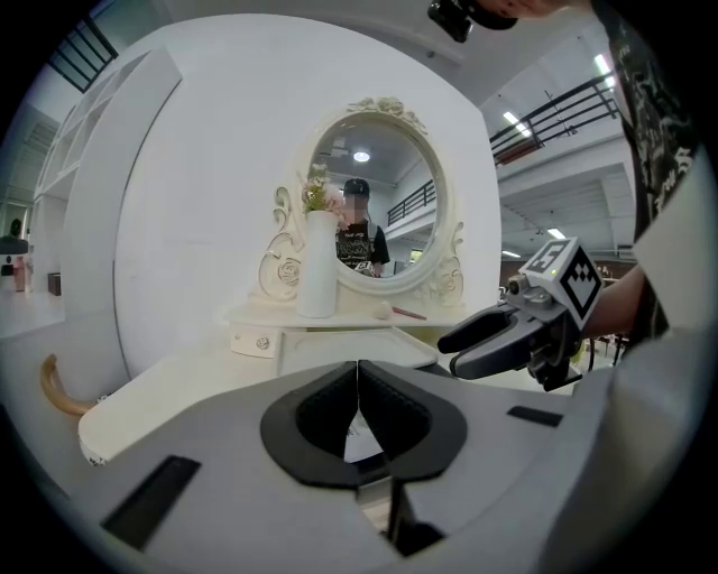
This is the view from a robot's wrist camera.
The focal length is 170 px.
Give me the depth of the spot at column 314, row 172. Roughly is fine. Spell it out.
Thirty-one centimetres.
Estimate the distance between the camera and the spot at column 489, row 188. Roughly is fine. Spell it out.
Sixty-two centimetres.
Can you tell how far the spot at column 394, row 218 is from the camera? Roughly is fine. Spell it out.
Fifty-three centimetres.
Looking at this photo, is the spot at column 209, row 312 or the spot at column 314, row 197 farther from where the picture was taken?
The spot at column 209, row 312.
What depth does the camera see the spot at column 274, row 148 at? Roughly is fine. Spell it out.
Thirty-nine centimetres.
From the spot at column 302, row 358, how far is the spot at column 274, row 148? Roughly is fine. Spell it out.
Fifty-five centimetres.
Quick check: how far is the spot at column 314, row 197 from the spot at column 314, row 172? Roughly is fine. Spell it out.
Six centimetres.
